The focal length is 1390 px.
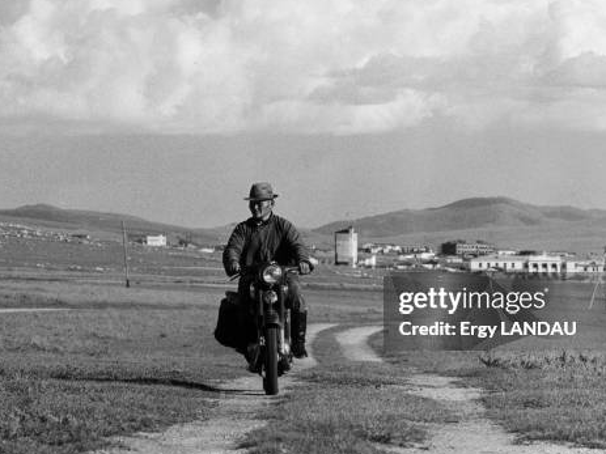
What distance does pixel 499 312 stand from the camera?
2415 inches

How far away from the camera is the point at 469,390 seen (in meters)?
24.1

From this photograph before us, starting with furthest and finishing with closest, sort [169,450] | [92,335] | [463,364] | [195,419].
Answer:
[92,335] > [463,364] > [195,419] > [169,450]

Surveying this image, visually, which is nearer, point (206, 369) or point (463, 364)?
point (206, 369)

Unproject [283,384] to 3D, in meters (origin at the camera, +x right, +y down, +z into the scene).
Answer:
(-0.34, 2.72, 24.05)

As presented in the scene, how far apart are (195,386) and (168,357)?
36.8ft

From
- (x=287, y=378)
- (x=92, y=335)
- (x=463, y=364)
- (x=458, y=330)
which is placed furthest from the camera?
(x=458, y=330)

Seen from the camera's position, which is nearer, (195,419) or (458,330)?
(195,419)

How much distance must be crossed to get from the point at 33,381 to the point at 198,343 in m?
25.1

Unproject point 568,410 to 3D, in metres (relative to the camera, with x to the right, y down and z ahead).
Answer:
(3.49, 2.41, 18.21)

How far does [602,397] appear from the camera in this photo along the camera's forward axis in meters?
20.3

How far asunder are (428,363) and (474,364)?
1473mm

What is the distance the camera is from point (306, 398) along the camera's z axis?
19892mm

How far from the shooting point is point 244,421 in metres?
17.3

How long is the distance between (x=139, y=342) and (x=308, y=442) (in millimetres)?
31711

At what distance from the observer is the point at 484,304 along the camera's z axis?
6335cm

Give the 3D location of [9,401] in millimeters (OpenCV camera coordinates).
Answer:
(-3637, 2160, 17256)

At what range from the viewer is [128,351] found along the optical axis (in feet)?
128

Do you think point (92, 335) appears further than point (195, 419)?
Yes

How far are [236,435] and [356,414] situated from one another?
186 cm

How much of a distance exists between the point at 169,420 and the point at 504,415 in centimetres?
445

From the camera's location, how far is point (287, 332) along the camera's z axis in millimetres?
21044

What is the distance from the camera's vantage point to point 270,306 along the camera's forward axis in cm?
2051
